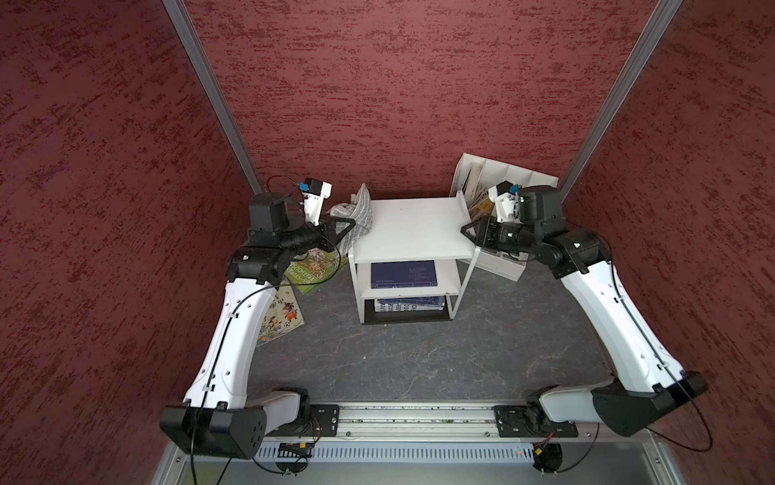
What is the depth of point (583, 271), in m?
0.443
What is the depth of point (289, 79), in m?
0.856
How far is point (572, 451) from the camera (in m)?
0.717
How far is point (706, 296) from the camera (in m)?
0.637
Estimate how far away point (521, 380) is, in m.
0.828
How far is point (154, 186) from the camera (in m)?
0.676
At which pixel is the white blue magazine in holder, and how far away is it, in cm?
(469, 168), 103.8 cm
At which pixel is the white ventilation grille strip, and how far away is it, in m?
(267, 452), 0.715 m
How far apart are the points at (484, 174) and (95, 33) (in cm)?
102.6
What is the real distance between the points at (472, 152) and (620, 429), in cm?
85.8
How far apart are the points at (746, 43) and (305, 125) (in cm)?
105.7
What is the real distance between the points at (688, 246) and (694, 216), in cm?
6.9
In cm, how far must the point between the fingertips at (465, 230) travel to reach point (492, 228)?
10.5
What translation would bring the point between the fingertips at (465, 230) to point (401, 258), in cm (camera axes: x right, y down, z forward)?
-15.3, 6.2, -4.0
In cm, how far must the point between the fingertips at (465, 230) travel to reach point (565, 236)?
24.9
